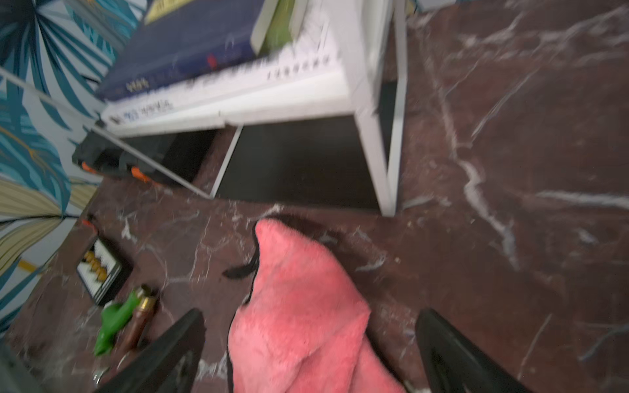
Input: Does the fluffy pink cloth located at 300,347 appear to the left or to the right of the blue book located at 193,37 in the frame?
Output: right
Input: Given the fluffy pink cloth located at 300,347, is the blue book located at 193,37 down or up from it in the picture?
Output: up
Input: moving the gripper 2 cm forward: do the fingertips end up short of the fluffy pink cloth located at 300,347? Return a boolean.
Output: true
